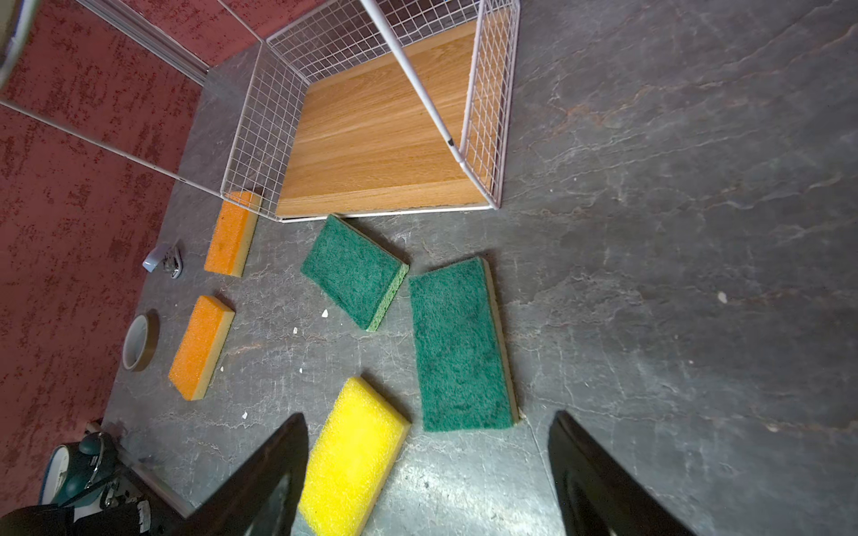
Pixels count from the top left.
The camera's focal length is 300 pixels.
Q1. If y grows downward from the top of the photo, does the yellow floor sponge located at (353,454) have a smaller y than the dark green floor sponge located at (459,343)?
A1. no

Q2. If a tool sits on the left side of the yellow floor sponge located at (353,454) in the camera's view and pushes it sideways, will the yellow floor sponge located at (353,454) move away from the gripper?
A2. no

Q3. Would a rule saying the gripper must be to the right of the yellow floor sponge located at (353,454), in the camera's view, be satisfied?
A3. yes

